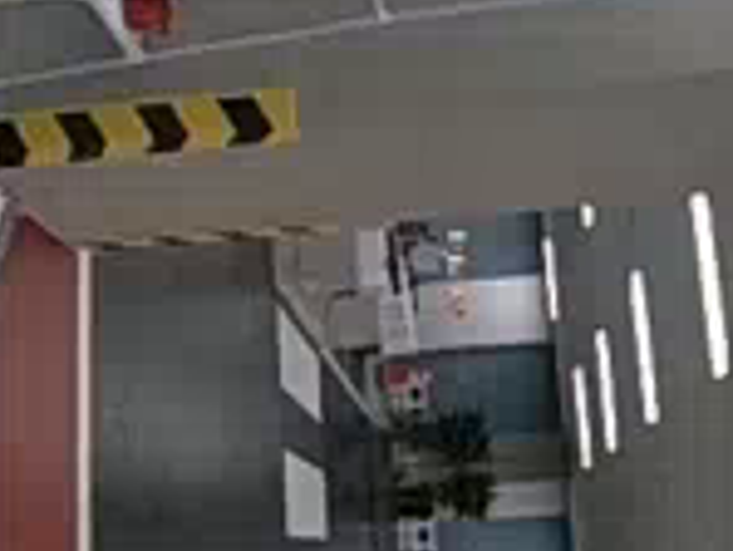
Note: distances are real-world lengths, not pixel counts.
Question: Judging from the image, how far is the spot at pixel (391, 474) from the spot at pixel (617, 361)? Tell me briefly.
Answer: ~2.87 m

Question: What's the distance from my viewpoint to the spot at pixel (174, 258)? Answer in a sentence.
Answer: I'd estimate 4.47 m.

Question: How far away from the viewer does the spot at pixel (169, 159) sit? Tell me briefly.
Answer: Roughly 2.56 m.

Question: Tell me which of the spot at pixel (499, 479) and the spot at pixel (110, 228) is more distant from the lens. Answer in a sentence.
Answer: The farther one is the spot at pixel (499, 479).

